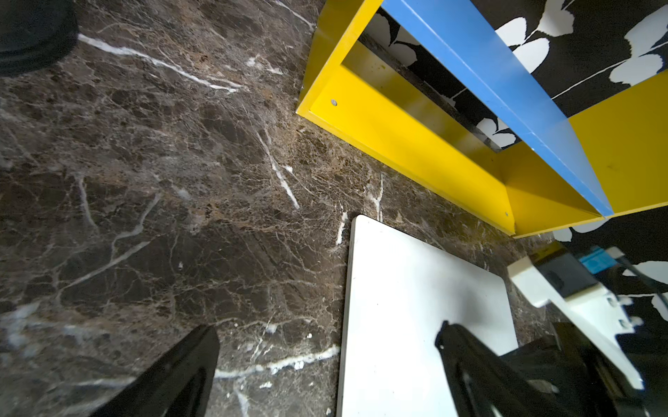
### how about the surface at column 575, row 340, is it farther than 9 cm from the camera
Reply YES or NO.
YES

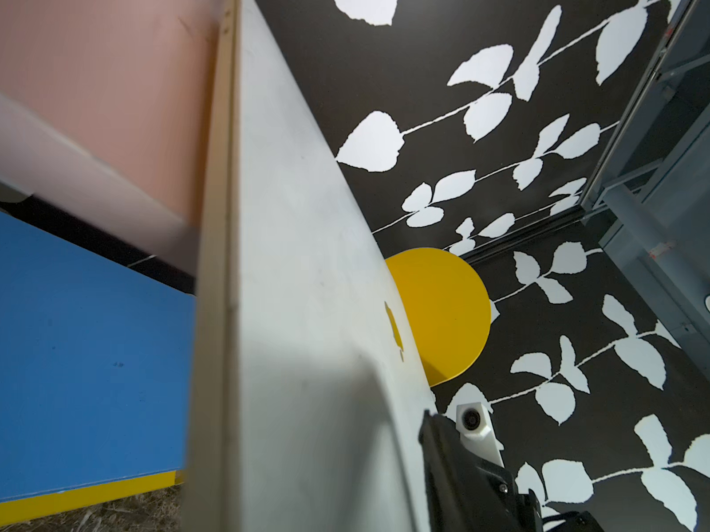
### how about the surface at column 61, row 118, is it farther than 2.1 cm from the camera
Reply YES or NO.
YES

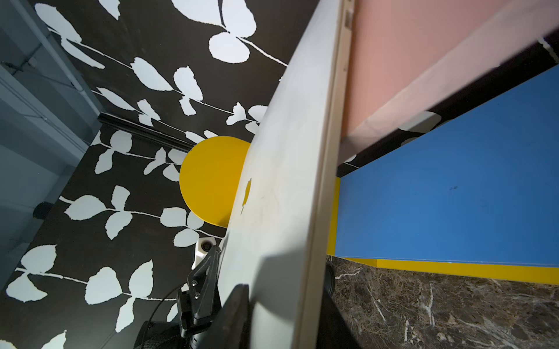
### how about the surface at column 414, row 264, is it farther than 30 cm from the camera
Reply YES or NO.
YES

